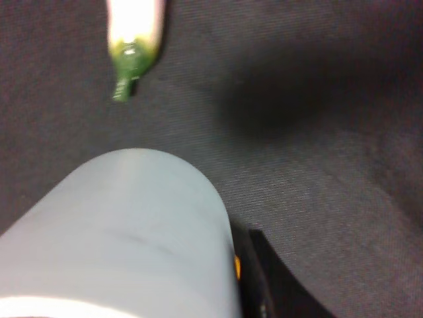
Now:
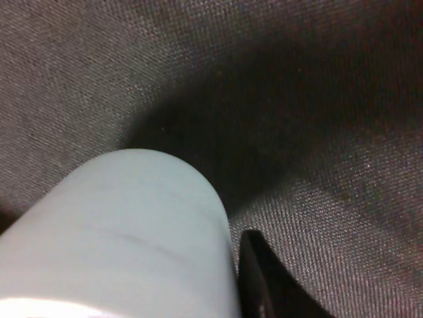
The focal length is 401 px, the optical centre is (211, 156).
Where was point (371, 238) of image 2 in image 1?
out of view
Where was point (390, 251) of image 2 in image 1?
out of view
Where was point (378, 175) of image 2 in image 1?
out of view
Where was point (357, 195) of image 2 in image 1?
out of view
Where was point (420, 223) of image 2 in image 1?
out of view
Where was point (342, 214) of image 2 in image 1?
out of view
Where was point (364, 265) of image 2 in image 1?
out of view
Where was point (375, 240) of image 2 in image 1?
out of view
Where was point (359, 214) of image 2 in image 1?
out of view
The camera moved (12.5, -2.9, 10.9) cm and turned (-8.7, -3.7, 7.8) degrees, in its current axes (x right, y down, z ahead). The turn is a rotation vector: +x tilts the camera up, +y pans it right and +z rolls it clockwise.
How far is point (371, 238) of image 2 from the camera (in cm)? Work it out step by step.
In image 1: out of view, so can't triangulate
Depth ~ 19.2 cm
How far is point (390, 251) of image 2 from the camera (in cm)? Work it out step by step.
In image 1: out of view, so can't triangulate
Depth ~ 19.5 cm
